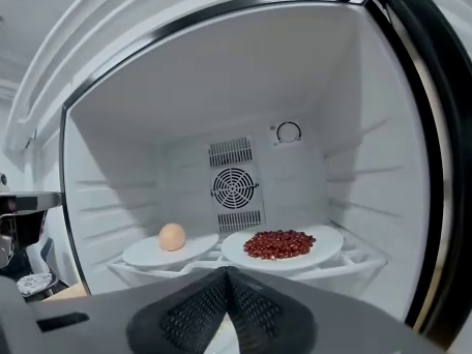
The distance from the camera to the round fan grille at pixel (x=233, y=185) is 31 centimetres.
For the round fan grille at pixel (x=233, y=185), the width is 8 centimetres.
